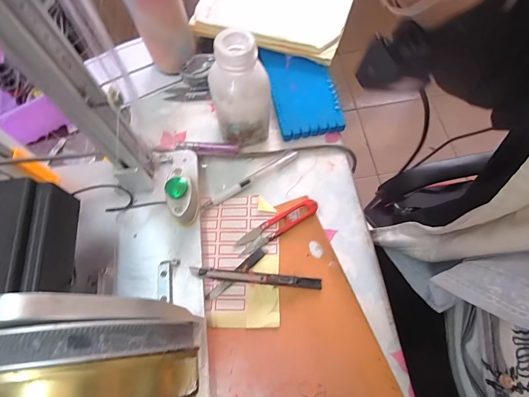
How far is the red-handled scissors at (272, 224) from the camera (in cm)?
34.5
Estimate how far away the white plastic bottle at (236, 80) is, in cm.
33.4
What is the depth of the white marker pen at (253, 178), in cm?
36.7
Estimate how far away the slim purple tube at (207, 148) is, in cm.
37.8
